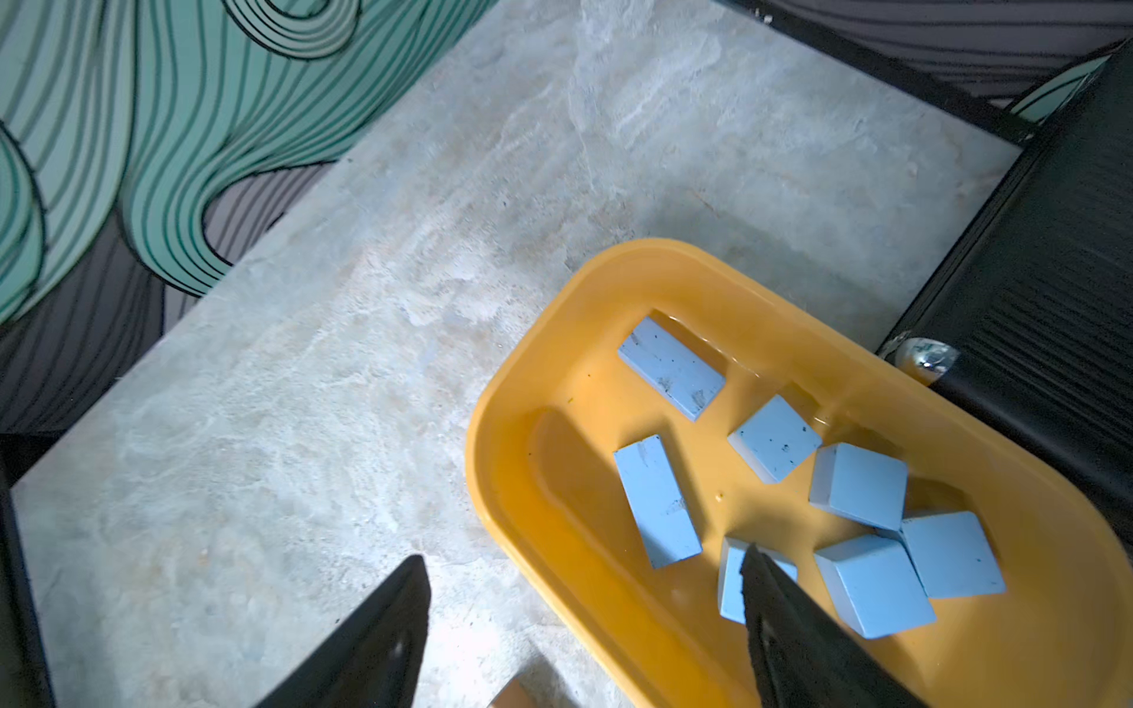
Query: Moving the matte pale-blue brick located at <867, 571> only sideways to close the gap with the blue block located at <655, 355>, does it go right or left?
Result: left
Query: If the blue block located at <655, 355> and the matte pale-blue brick located at <867, 571> swapped places, would the blue block located at <655, 355> end up farther left in the picture?
Result: no
